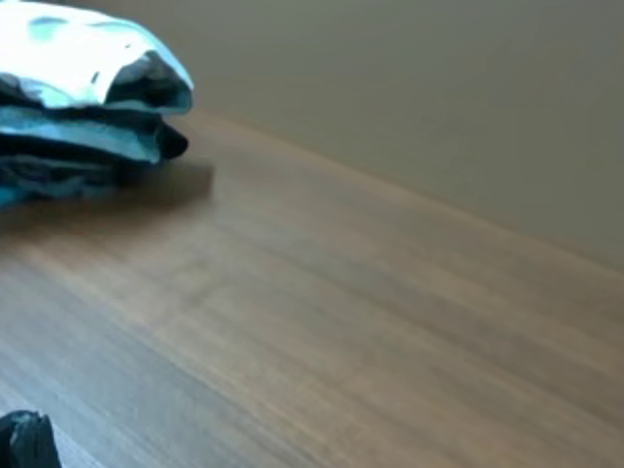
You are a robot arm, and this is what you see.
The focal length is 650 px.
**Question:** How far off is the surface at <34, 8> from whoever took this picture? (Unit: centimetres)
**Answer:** ~57.3 cm

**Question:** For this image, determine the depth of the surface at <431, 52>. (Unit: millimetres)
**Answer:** ~653 mm

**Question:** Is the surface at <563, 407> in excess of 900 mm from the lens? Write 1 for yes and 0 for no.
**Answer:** 0

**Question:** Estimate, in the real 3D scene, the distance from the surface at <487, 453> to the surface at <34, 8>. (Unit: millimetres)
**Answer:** ~514 mm

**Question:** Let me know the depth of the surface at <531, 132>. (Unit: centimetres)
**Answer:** ~61.2 cm

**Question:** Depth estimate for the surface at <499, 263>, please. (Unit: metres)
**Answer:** ~0.581 m

